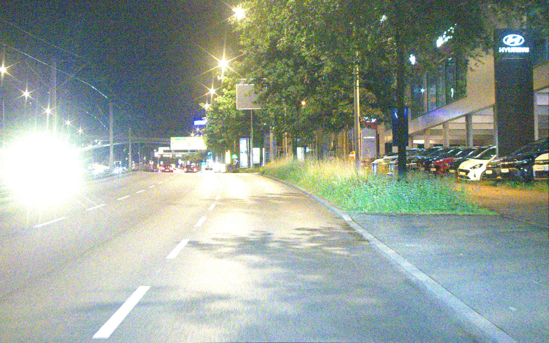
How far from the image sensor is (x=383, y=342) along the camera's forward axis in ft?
26.4

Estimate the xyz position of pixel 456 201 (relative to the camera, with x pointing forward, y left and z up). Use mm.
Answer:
(21352, -3998, -713)

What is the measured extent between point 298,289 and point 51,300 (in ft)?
8.87

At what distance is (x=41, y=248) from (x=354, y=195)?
1275cm

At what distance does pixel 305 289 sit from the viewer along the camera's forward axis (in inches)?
434

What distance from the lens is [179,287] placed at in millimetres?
11197

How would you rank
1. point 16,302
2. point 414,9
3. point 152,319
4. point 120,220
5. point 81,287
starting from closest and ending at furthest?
1. point 152,319
2. point 16,302
3. point 81,287
4. point 120,220
5. point 414,9

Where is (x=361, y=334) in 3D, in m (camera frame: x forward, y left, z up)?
(8.20, -0.74, -1.38)

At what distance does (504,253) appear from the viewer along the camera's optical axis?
1350 centimetres

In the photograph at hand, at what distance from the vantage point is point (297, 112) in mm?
58776

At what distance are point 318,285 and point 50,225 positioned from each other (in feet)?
33.6

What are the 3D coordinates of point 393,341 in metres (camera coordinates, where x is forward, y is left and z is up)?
(8.02, -0.98, -1.41)

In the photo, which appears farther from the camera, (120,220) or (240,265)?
(120,220)

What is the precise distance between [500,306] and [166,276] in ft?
14.3

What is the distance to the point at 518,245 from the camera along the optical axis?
1441 centimetres

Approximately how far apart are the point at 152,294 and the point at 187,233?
7683 millimetres

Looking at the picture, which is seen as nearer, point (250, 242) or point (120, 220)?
point (250, 242)

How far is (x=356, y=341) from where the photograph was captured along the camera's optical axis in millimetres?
8044

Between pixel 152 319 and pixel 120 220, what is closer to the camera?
pixel 152 319

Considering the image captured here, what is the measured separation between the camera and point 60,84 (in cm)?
5838

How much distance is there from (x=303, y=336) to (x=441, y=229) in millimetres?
9971

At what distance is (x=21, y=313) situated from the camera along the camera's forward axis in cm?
938

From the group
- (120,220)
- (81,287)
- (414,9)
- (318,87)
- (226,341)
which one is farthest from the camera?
(318,87)
